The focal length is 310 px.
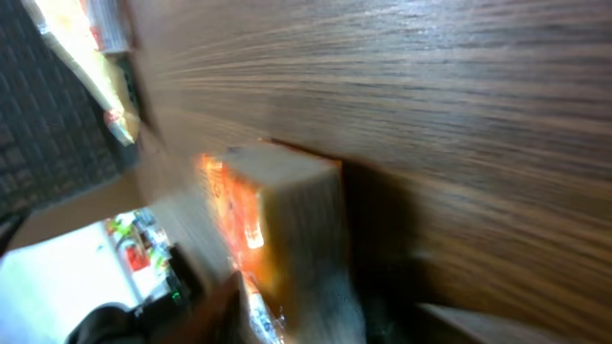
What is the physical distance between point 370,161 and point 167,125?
23.3 centimetres

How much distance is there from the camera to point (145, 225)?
2.044 metres

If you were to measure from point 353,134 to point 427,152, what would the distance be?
0.069 feet

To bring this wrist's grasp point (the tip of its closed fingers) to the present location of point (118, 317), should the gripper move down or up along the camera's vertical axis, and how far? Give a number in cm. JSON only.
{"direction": "down", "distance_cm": 15.7}

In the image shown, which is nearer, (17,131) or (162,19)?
(162,19)

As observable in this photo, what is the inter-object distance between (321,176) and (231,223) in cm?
3.2

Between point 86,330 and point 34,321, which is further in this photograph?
point 34,321

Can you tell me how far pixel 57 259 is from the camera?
2244 millimetres

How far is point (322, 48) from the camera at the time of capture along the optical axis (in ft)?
0.253

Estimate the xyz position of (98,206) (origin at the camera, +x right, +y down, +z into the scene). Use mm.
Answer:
(-531, 92, 797)

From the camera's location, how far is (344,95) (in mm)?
77

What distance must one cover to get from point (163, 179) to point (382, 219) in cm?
38.7

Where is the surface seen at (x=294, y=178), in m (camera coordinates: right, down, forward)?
(-0.002, 0.002, 0.076)

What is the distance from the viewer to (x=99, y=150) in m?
0.541

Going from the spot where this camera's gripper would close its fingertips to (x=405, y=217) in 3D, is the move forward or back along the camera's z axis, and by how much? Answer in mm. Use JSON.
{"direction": "back", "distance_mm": 21}

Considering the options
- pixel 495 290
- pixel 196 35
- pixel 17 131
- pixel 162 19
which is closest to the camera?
pixel 495 290

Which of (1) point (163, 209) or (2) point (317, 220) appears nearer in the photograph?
(2) point (317, 220)

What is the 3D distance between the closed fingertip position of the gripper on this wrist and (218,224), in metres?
0.163

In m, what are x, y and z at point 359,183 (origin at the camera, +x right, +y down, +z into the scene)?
(0.015, 0.003, 0.084)

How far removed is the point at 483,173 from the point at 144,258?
253.3cm

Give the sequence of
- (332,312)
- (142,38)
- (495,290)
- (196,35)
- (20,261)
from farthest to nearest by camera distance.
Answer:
1. (20,261)
2. (142,38)
3. (196,35)
4. (332,312)
5. (495,290)

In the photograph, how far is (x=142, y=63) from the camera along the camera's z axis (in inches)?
10.25

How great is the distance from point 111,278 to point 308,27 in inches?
116.49

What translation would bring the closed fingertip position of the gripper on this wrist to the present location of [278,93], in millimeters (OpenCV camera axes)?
(-8, -60, 6)

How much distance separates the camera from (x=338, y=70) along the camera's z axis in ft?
0.247

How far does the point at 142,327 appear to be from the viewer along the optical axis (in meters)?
0.406

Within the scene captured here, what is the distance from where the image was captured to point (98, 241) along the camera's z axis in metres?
2.381
